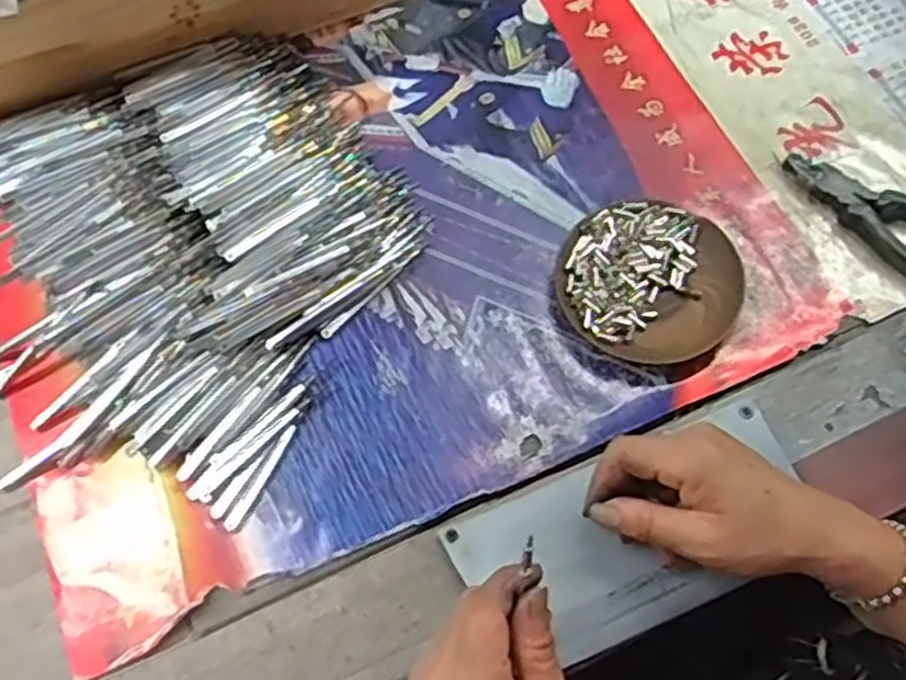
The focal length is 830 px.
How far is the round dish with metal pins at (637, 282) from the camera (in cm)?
53.9
